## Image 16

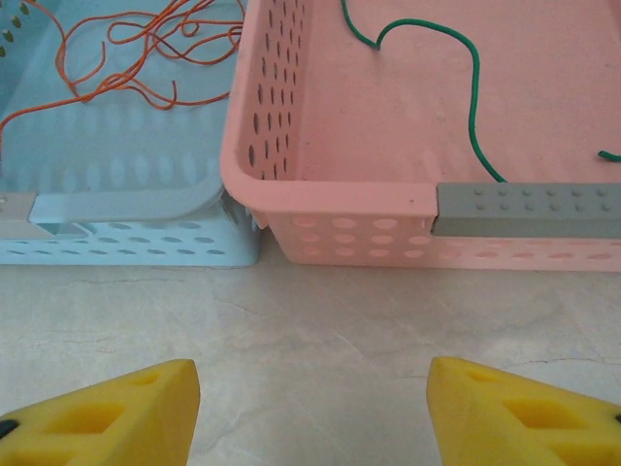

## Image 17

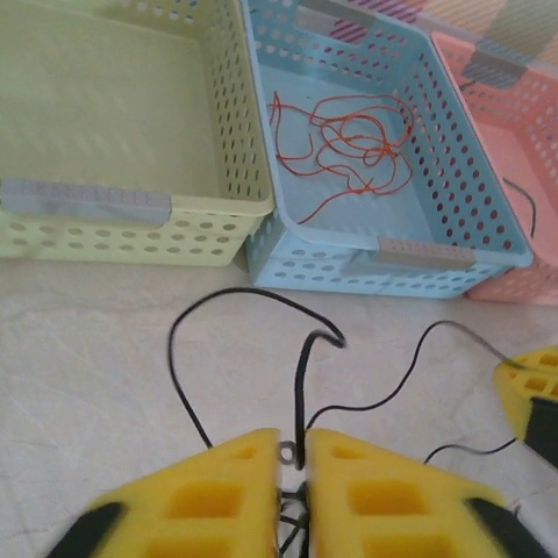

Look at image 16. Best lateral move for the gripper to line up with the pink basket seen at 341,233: right.
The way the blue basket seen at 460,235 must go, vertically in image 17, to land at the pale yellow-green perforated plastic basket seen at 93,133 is up.
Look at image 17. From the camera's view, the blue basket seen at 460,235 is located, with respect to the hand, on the right.
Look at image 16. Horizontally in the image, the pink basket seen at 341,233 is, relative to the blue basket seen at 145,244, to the right.
